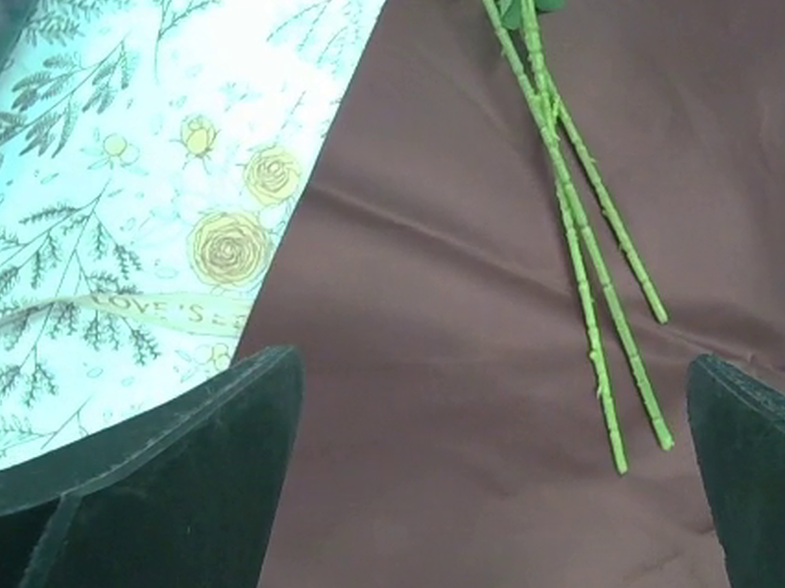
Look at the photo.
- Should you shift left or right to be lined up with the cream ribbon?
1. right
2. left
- 2.
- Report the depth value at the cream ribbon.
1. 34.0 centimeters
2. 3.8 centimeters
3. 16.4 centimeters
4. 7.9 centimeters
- 1.
